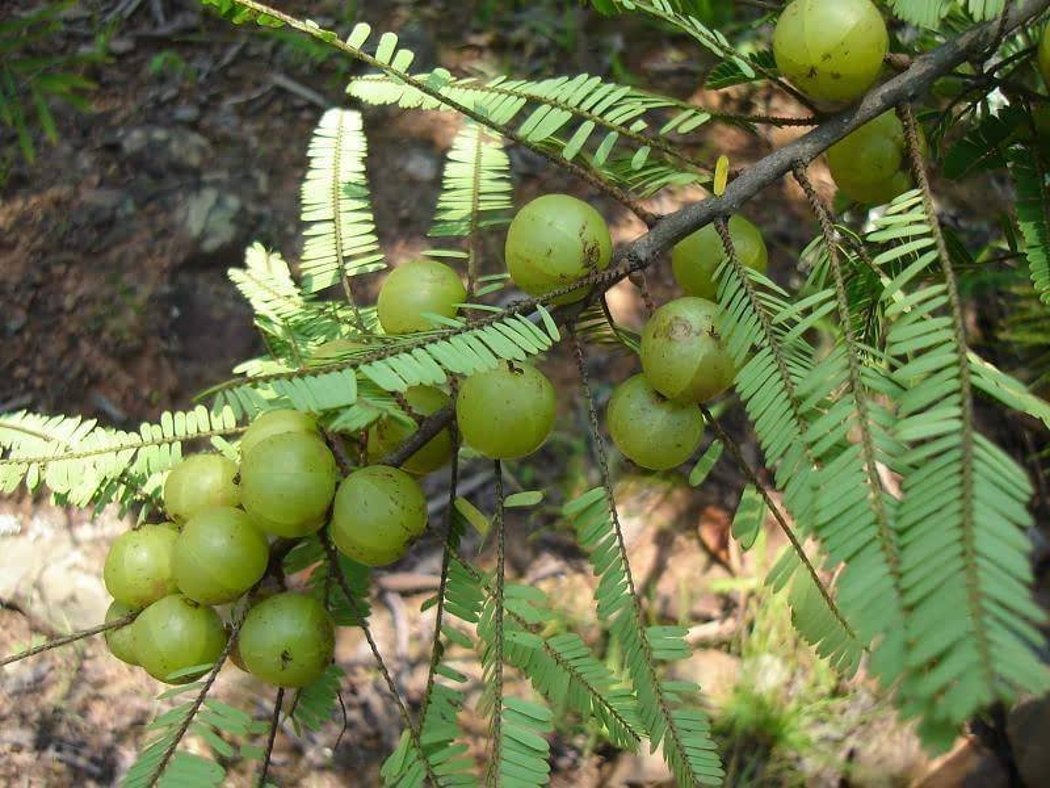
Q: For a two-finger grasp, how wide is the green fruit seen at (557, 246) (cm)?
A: 2.6 cm
